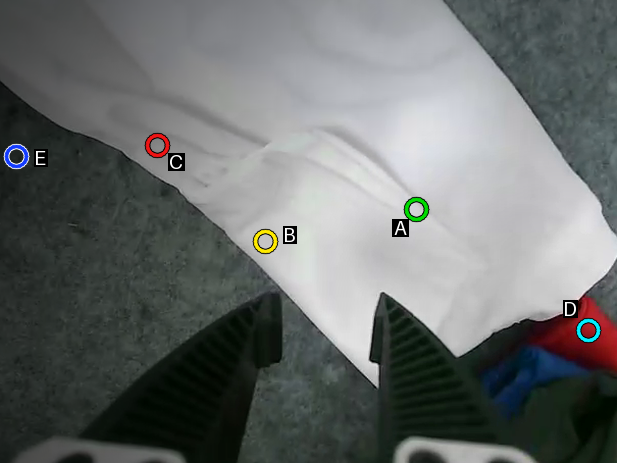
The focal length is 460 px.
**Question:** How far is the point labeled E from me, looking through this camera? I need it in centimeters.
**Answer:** The point labeled E sits about 18.9 centimetres away.

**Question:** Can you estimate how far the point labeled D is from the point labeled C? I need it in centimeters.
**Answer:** My estimate is 21.2 centimetres.

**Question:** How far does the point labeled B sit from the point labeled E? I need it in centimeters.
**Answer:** Best guess: 10.7 centimetres.

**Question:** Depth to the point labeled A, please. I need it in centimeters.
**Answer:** The depth is 20.5 centimetres.

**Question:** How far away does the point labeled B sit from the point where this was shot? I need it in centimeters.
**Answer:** Roughly 20.7 centimetres from the viewpoint.

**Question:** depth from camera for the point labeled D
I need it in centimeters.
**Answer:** That's 21.4 centimetres.

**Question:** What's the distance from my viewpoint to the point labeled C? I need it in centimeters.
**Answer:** That's 19.4 centimetres.

